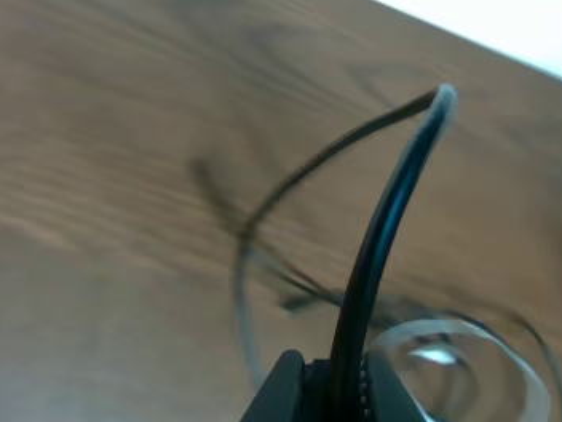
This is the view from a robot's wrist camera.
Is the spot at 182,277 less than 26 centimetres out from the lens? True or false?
false
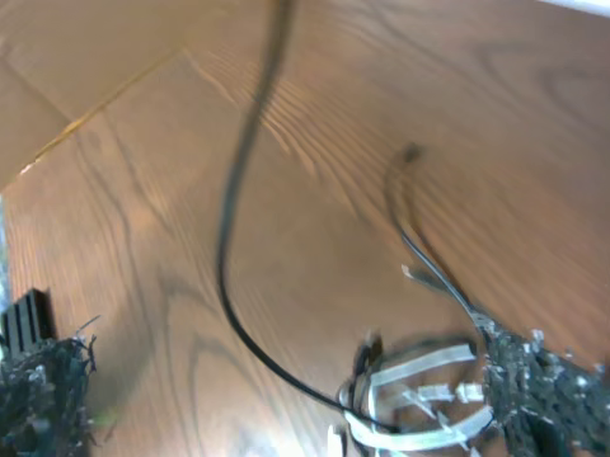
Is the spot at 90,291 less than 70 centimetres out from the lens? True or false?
true
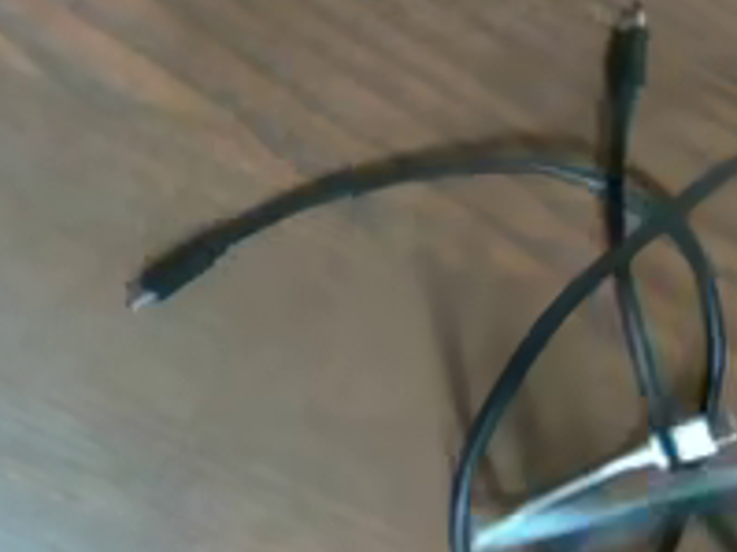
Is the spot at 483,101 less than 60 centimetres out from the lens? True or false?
true
